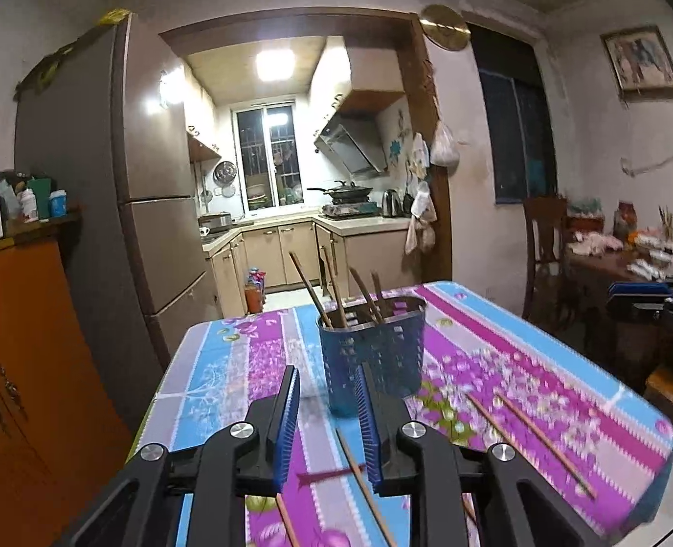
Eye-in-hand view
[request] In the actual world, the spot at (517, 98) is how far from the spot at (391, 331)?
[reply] about 2.25 m
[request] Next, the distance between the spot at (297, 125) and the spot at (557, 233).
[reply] about 3.11 m
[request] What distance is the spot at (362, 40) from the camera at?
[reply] about 1.53 m
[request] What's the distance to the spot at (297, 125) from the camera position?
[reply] about 3.46 m
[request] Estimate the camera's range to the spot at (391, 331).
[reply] about 0.37 m
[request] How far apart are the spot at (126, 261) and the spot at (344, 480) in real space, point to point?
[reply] about 0.84 m
